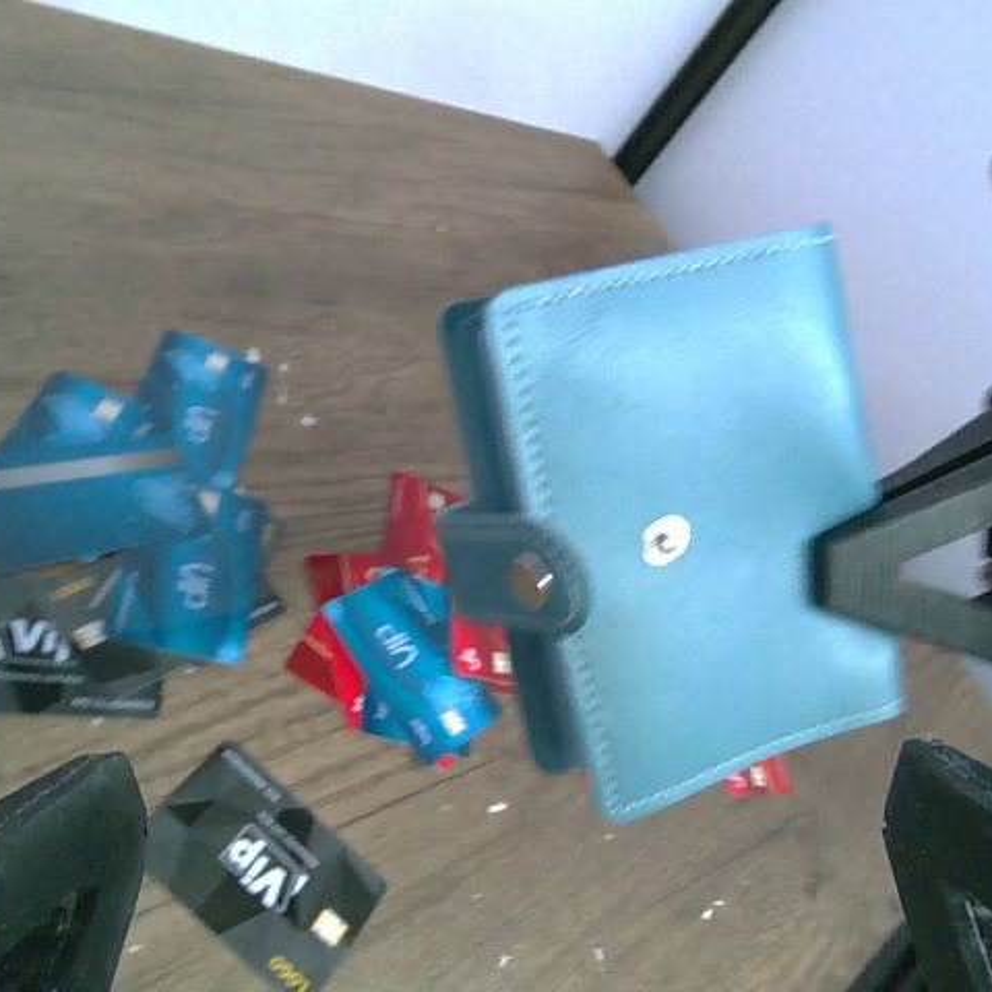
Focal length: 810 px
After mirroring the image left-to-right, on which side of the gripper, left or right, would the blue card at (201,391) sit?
right

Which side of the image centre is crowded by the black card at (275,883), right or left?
left

